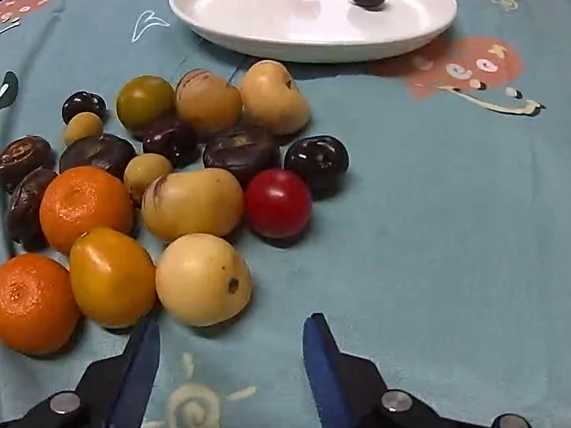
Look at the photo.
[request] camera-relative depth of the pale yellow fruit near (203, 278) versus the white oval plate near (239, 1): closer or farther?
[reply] closer
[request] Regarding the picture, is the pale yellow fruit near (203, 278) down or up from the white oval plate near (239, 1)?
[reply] down
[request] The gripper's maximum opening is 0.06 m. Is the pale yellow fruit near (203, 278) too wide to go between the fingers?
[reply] no
